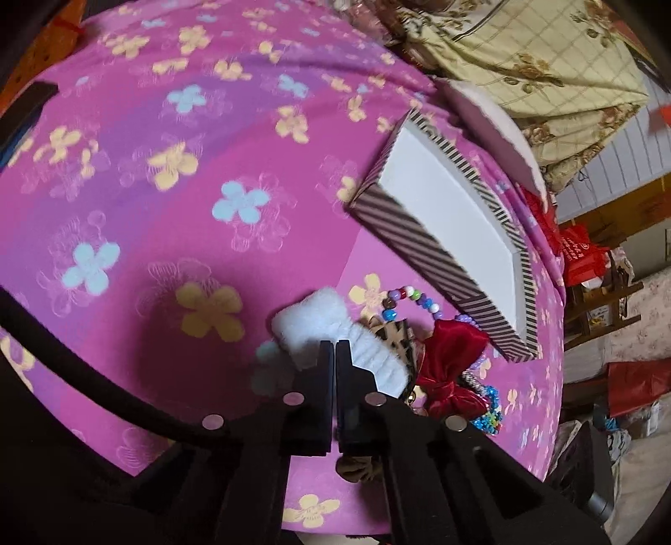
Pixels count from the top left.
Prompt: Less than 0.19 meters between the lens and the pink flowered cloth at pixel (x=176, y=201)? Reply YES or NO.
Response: YES

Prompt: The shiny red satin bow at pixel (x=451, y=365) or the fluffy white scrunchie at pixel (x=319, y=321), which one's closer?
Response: the fluffy white scrunchie

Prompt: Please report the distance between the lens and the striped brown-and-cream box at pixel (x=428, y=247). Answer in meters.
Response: approximately 0.203 meters

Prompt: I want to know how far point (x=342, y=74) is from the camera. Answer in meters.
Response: approximately 0.288 meters

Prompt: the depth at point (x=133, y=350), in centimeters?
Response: approximately 10.7 centimeters

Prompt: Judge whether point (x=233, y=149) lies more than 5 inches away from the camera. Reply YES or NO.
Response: YES

